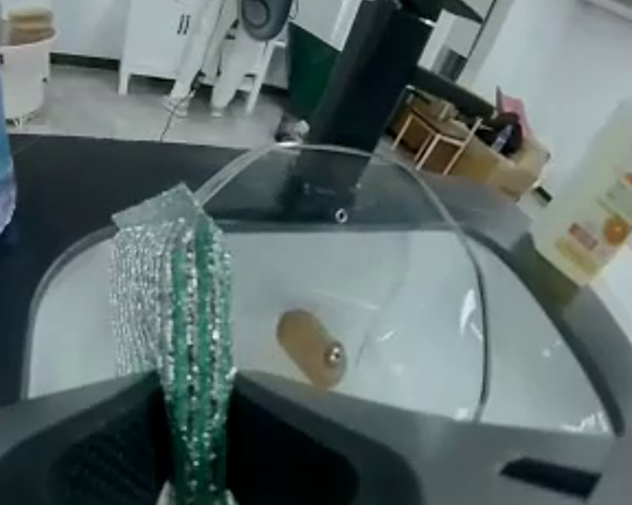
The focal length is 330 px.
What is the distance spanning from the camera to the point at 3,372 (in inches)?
3.50

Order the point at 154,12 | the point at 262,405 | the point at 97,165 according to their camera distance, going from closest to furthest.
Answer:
1. the point at 262,405
2. the point at 97,165
3. the point at 154,12

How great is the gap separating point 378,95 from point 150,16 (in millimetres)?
1937

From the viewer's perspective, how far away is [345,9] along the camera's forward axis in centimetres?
251.6

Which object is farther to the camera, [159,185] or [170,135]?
[170,135]

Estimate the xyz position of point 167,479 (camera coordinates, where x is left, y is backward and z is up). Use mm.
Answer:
(40, -87, -73)

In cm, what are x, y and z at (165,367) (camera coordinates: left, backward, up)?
(3.9, -8.2, -3.3)

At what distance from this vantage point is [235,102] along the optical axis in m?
2.173

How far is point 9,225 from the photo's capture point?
124mm

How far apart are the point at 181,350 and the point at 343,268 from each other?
231 millimetres

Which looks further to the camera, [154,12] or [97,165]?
[154,12]

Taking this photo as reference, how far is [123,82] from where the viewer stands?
1.604 metres

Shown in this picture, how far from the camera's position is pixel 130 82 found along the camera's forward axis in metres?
1.782

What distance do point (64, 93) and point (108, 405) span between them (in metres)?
2.123

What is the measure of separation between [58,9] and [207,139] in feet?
4.682

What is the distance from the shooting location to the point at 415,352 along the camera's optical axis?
378 millimetres

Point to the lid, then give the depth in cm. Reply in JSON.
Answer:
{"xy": [409, 260], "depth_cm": 36.0}

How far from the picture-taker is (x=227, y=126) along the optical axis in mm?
1889
